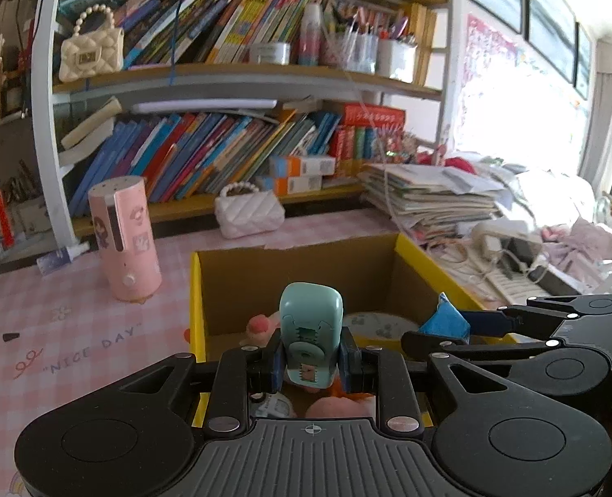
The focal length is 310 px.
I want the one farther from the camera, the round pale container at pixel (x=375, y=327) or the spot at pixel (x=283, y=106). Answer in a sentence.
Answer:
In this photo, of the round pale container at pixel (x=375, y=327) and the spot at pixel (x=283, y=106), the more distant one is the spot at pixel (x=283, y=106).
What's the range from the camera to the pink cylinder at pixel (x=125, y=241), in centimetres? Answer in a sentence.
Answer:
The pink cylinder at pixel (x=125, y=241) has a depth from the camera of 34.7 centimetres.
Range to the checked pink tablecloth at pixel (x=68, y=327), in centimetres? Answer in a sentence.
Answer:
Along the camera's viewing axis, the checked pink tablecloth at pixel (x=68, y=327) is 32.5 centimetres out.
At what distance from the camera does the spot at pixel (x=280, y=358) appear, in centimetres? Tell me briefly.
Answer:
The depth of the spot at pixel (x=280, y=358) is 10.8 centimetres.
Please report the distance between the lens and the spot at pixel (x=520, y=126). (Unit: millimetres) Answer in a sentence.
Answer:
The spot at pixel (x=520, y=126) lies at roughly 1389 millimetres from the camera.
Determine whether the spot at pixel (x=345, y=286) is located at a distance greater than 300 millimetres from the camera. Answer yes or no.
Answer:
Yes.
